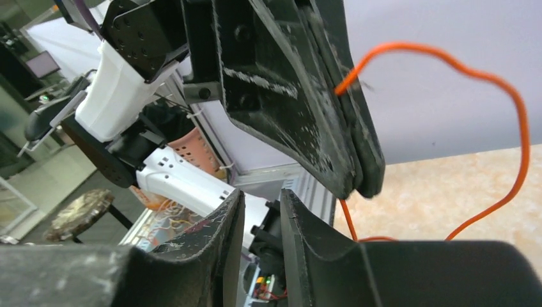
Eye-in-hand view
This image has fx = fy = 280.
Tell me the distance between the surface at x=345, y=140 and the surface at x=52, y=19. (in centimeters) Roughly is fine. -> roughly 380 cm
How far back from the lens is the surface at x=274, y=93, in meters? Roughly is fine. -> 0.11 m, roughly.
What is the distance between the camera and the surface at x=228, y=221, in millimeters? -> Estimated at 97 mm.
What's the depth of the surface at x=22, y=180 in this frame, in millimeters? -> 3930 mm.
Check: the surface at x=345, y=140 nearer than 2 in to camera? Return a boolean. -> False
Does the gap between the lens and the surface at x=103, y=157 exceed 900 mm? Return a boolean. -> False
